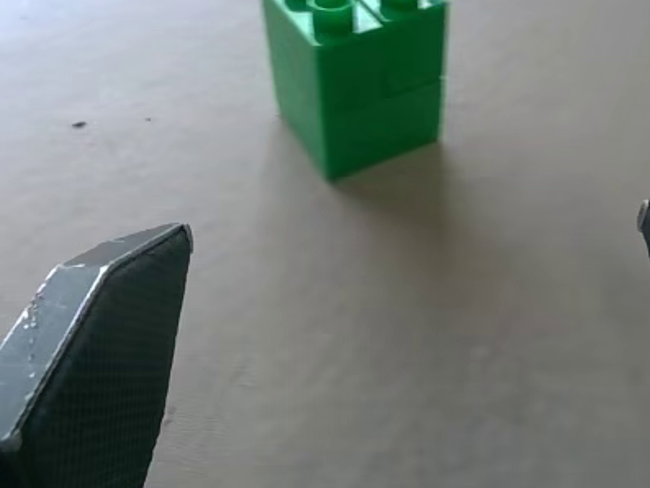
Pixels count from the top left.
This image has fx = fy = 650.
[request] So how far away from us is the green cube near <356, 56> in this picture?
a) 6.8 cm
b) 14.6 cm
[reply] b
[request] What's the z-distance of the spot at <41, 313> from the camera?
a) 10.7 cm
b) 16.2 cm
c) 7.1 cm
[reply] c
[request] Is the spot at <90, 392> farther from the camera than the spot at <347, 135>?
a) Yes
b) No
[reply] b
